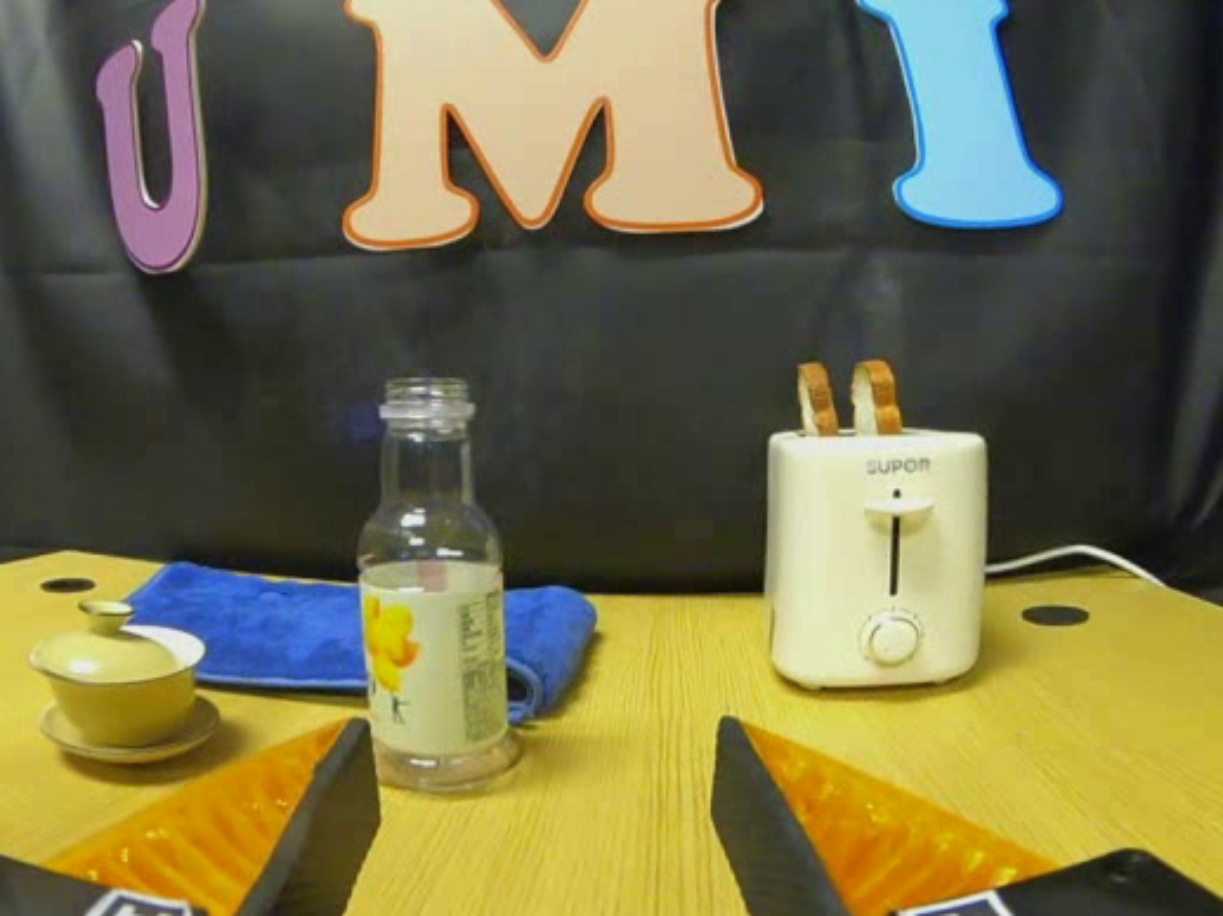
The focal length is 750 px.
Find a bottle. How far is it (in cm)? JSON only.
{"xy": [430, 537], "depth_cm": 29.6}
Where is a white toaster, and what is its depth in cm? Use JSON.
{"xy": [872, 544], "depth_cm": 38.2}
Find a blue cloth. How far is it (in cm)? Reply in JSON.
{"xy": [272, 626], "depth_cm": 45.7}
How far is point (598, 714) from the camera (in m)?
0.405
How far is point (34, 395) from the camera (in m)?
0.736
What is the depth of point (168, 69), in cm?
56.0
